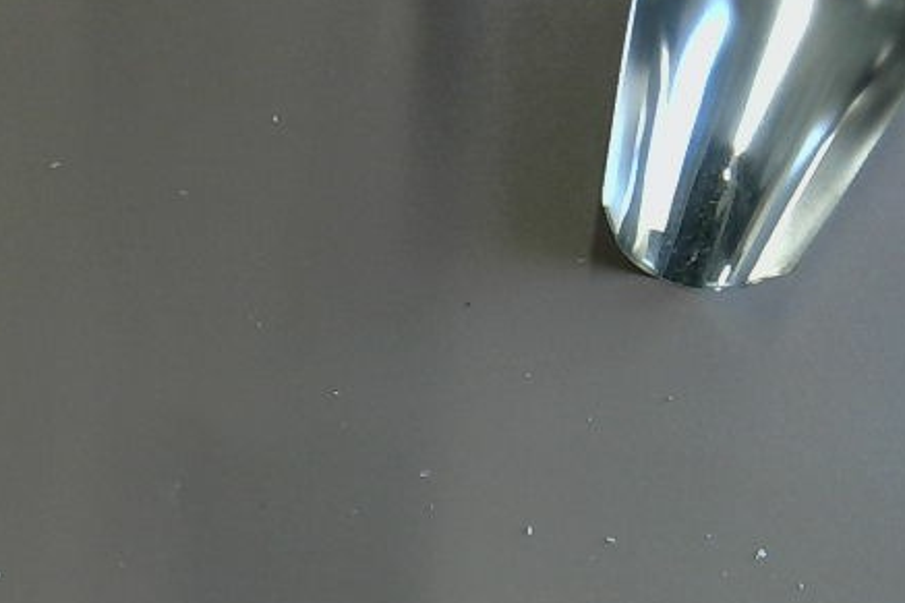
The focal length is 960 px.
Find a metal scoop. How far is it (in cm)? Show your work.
Position in the image: (777, 50)
Endpoints: (619, 80), (887, 121)
Apparent size = √((887 - 619)² + (121 - 80)²) = 271 px
Actual size ≈ 8.8 cm
Depth = focal length · actual size / apparent size = 960 · 8.8 / 271 = 31.2 cm
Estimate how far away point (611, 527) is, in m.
0.340
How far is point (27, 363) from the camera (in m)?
0.354
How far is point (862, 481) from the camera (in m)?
0.334
